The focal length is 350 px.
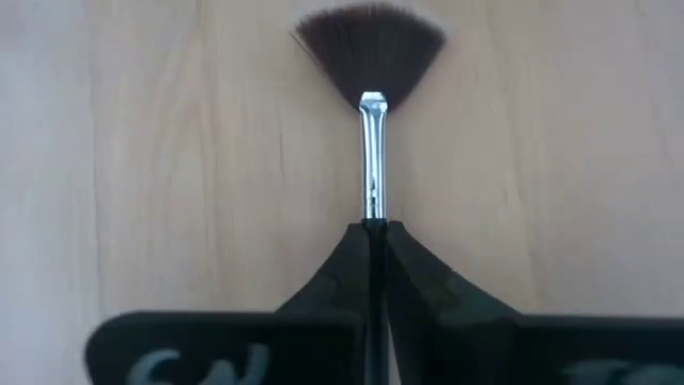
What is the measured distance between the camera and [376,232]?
0.095m

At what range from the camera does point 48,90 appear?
99 mm

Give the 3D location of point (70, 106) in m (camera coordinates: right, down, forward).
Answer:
(-0.077, -0.025, 0.099)

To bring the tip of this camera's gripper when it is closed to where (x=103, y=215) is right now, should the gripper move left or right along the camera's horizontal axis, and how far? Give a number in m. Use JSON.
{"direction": "left", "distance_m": 0.076}

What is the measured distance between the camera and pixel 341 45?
104 millimetres

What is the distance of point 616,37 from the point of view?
3.96 inches

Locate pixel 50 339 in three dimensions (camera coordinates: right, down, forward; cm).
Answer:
(-7.8, 3.9, 9.4)

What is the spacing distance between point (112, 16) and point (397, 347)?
0.395ft

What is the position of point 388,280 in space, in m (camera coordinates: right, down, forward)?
(0.013, 0.022, 0.089)

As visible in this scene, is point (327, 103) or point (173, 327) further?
point (327, 103)

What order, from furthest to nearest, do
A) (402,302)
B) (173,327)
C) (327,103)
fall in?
1. (327,103)
2. (402,302)
3. (173,327)

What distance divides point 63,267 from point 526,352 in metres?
0.112

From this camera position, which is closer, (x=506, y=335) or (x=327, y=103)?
(x=506, y=335)

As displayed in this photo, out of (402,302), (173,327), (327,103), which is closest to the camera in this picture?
(173,327)

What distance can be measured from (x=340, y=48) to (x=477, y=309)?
8.0 centimetres

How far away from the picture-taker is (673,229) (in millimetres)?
96

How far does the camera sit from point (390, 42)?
104mm

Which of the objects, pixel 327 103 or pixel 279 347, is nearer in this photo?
pixel 279 347

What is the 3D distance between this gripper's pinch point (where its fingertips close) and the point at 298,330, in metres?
0.075

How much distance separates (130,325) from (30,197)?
0.296ft

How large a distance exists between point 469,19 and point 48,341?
0.150 m

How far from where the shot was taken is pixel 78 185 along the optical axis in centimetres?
9.7

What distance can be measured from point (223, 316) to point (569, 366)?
0.122 feet

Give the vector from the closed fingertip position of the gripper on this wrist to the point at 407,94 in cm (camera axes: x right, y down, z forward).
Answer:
(1.0, -4.8, -0.6)

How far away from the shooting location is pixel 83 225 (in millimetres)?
96

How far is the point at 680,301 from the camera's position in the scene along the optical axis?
0.309ft
